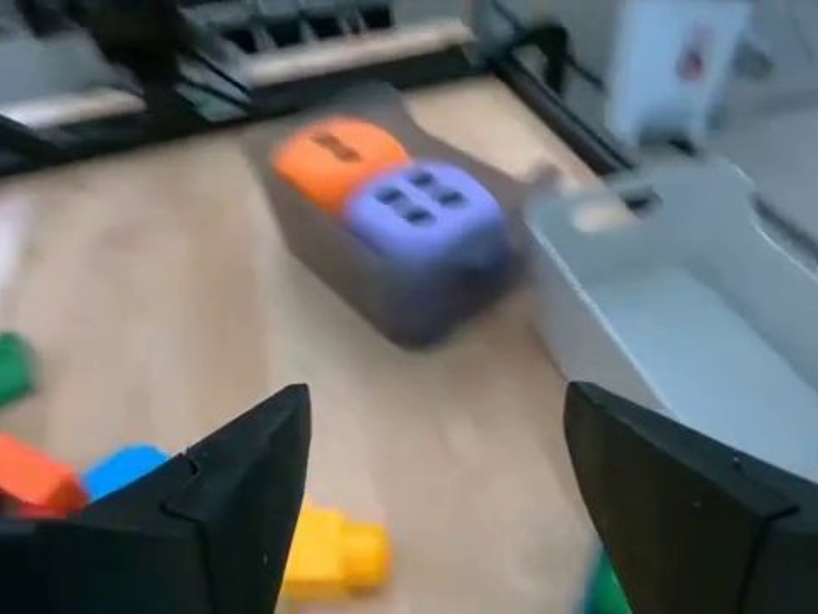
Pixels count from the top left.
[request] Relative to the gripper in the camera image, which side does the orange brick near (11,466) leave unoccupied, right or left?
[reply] right
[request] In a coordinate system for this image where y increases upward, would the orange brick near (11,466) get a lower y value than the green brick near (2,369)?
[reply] yes
